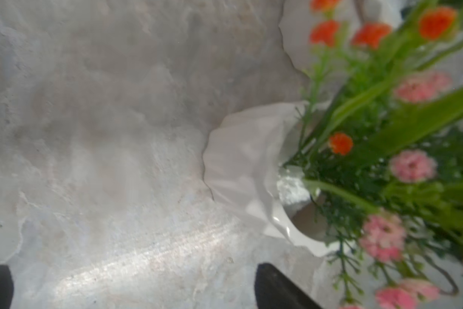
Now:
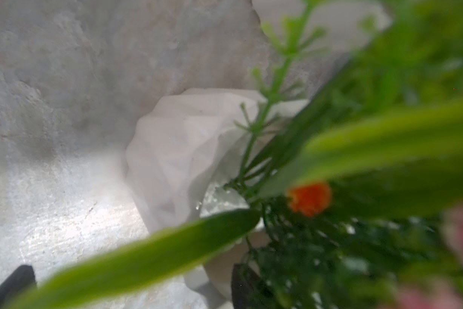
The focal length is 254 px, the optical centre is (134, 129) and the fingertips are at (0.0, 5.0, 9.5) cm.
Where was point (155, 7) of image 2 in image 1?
[217, 56]
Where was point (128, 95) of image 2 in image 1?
[202, 115]
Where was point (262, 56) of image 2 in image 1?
[296, 83]
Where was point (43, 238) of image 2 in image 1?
[146, 222]
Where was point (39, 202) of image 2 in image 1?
[144, 195]
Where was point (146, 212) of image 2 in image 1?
[232, 188]
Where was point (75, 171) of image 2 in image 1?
[167, 171]
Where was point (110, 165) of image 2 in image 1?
[191, 167]
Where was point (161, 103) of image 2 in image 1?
[227, 119]
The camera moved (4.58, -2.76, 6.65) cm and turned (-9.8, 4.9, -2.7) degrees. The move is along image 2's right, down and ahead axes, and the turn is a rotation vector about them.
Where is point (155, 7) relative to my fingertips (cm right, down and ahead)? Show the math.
In image 1: (217, 56)
Lens distortion: small
With the camera's turn undone = (217, 56) rotated by (9.8, -4.9, 2.7) degrees = (203, 12)
Shift in x = 203 - 155 = 48 px
Pixels from centre = 203 - 134 = 69 px
Depth = (focal length · move right - pixels from centre · move ahead) / shift = (254 · 4.58 - 69 · 6.65) / 48 = (1163.32 - 458.85) / 48 = 704.47 / 48 = 14.7 cm
Right of the camera ≈ 1.2 cm
Down from the camera ≈ -6.6 cm
Offset = (right, down, depth) - fingertips = (1.2, -6.6, 14.7) - (0.0, 5.0, 9.5) = (1.2, -11.6, 5.2) cm
Would closing now pinch that exact spot? no
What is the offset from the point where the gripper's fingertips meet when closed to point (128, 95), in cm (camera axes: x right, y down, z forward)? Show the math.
In image 1: (202, 115)
Lens distortion: small
With the camera's turn undone = (202, 115) rotated by (9.8, -4.9, 2.7) degrees = (182, 74)
Shift in x = 182 - 128 = 54 px
Pixels from centre = 182 - 134 = 48 px
Depth = (focal length · move right - pixels from centre · move ahead) / shift = (254 · 4.58 - 48 · 6.65) / 54 = (1163.32 - 319.2) / 54 = 844.12 / 54 = 15.6 cm
Right of the camera = (x - centre x) · depth / focal length = (128 - 134) · 15.6 / 254 = -0.4 cm
Down from the camera = (y - centre y) · depth / focal length = (95 - 129) · 15.6 / 254 = -2.1 cm
Offset = (right, down, depth) - fingertips = (-0.4, -2.1, 15.6) - (0.0, 5.0, 9.5) = (-0.4, -7.1, 6.1) cm
Would closing now pinch that exact spot? no
